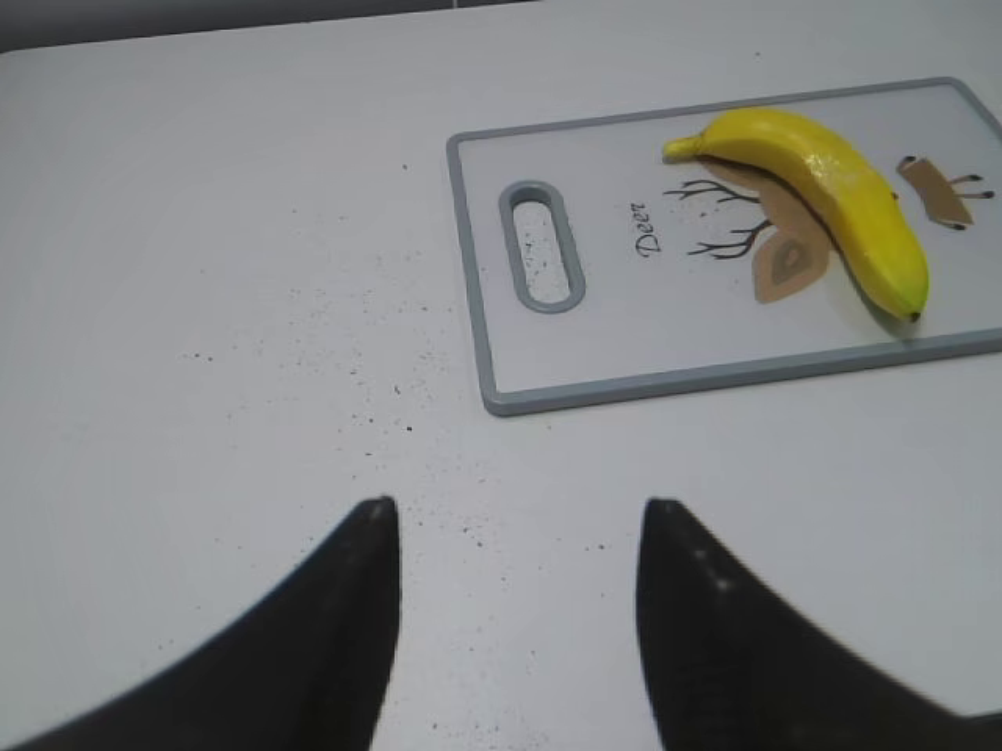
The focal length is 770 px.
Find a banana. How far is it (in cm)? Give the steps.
Pixel: (777, 141)
Opposite edges: (712, 121), (927, 267)
Span in the image = √((927 - 712)² + (267 - 121)²) = 260 px
Real span ≈ 15.3 cm
Distance from the camera = focal length · real span / span in the image = 770 · 15.3 / 260 = 45.3 cm
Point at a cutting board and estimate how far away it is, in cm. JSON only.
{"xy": [631, 277], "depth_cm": 42.9}
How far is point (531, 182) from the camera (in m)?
0.48
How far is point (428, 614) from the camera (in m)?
0.33
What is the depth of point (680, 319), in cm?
40.8
